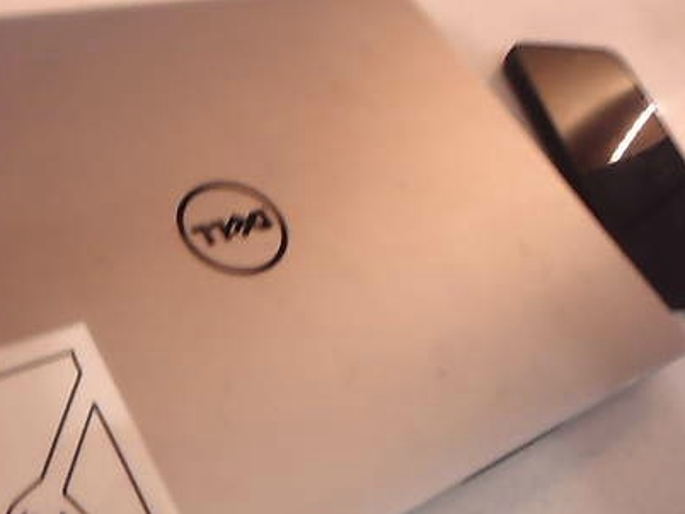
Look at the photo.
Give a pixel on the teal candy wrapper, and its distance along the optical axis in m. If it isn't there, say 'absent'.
absent

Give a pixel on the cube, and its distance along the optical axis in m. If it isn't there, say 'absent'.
absent

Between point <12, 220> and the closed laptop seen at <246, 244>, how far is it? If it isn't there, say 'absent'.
0.076 m.

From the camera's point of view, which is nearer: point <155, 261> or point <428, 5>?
Point <155, 261>.

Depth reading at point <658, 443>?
0.317 m.

